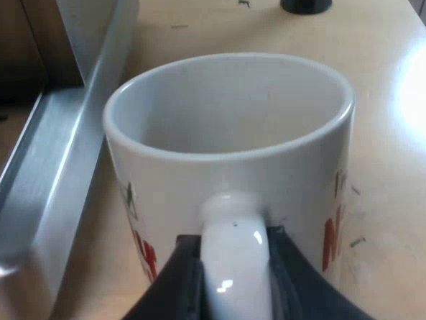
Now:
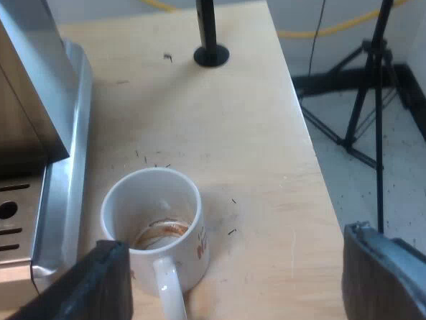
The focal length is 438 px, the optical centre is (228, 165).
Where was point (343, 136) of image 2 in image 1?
hidden
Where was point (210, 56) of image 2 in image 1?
[305, 1]
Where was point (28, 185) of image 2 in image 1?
[4, 117]
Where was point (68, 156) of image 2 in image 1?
[82, 85]
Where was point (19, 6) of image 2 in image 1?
out of view
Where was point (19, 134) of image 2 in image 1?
[1, 26]
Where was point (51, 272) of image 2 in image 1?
[5, 271]
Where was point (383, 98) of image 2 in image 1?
out of view
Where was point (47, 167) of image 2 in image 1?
[42, 96]
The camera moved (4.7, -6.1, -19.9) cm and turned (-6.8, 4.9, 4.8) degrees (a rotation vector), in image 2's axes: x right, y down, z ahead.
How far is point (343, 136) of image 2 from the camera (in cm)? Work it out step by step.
Match in image 1: hidden, so can't triangulate
Estimated depth ≈ 146.6 cm
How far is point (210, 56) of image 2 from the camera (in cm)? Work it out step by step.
Match in image 1: (305, 1)
Lens distortion: small
Corrected for the turn = (305, 1) rotated by (6.8, -4.9, -4.8) degrees = (253, -64)
Shift in y = -64 − 56 = -120 px
Pixels from centre = -64 − 165 = -229 px
Depth = (focal length × move down − pixels from centre × move ahead) ÷ shift = (438 × (-6.1) − (-229) × (-19.9)) ÷ (-120) = (-2671.8 − 4557.1) ÷ (-120) = -7228.9 ÷ (-120) = 60.2 cm
